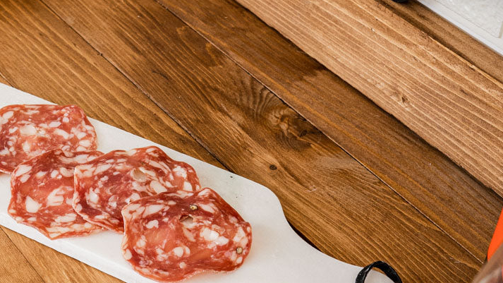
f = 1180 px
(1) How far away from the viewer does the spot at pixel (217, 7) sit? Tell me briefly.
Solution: Close to 31.8 inches.
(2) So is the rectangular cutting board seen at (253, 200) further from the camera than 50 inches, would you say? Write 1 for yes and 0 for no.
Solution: 0
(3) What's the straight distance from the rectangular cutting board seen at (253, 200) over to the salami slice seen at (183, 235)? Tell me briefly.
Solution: Straight line: 2.5 inches.
